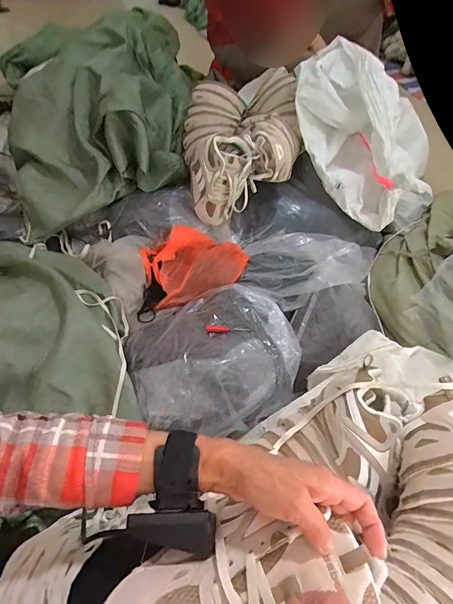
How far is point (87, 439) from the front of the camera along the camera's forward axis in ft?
0.917

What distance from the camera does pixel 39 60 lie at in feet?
4.259

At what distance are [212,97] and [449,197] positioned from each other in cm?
78.0

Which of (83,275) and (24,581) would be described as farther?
(83,275)

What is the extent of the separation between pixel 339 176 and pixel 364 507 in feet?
3.000

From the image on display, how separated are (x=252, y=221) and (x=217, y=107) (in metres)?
0.372

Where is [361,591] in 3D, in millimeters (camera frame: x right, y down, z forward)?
(100, 215, 261)

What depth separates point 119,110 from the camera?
101.9cm

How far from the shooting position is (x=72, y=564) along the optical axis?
1.029ft

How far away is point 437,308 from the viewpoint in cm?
86.4

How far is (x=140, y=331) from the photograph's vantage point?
79.6cm

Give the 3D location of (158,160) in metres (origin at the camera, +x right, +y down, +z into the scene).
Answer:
(-0.201, -0.423, 1.052)

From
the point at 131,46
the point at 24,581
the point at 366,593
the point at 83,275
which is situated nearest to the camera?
the point at 366,593

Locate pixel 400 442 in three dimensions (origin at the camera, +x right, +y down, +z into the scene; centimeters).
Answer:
(22.9, 18.5, 46.4)

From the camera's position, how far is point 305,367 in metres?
0.808

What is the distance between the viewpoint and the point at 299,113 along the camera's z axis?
100.0cm

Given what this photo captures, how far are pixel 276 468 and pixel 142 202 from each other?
2.842 ft

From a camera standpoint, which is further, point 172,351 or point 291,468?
point 172,351

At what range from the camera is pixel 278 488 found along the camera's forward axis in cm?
26.6

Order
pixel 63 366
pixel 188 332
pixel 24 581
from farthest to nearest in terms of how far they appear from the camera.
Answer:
1. pixel 188 332
2. pixel 63 366
3. pixel 24 581

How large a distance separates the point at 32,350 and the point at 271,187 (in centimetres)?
74.1

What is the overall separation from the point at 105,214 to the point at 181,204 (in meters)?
0.219

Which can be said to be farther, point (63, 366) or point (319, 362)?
point (319, 362)
